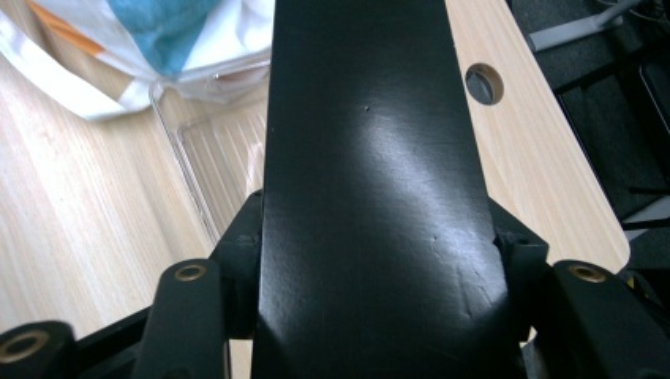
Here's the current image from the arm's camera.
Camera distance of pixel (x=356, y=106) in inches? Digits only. 3.4
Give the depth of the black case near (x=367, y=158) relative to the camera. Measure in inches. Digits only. 3.2
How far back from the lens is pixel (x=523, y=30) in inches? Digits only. 50.0
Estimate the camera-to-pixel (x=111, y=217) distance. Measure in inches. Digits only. 10.0
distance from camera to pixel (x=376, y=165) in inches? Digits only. 3.1
